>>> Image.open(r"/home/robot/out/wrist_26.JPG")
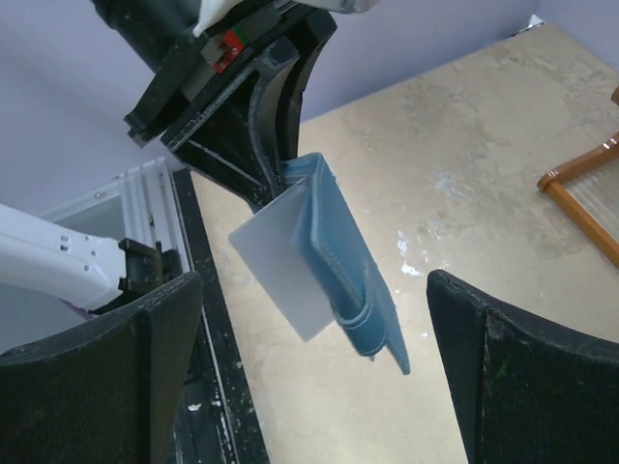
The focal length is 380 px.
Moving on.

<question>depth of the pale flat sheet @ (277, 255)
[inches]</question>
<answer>8.3</answer>
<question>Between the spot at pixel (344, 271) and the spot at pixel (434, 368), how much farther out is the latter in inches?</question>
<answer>11.0</answer>
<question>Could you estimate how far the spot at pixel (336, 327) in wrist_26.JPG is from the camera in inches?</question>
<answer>19.2</answer>
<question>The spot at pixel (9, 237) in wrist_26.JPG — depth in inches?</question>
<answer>12.2</answer>
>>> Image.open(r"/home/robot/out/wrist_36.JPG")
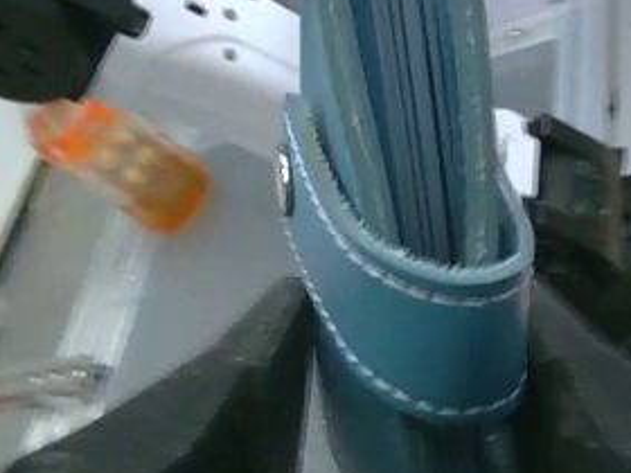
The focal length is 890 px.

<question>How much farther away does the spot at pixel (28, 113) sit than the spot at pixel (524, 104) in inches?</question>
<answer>5.2</answer>
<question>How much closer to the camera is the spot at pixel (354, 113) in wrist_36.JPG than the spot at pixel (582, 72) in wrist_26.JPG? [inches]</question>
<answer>20.0</answer>
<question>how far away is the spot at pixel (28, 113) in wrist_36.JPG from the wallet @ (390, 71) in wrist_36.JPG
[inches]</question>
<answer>29.5</answer>
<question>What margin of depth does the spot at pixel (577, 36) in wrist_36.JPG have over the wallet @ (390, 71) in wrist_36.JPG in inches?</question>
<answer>22.0</answer>
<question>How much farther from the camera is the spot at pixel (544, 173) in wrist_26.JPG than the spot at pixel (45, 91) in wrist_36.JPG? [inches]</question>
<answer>7.1</answer>
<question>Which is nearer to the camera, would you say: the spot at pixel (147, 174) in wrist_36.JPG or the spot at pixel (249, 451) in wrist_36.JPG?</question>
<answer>spot at pixel (249, 451) in wrist_36.JPG</answer>
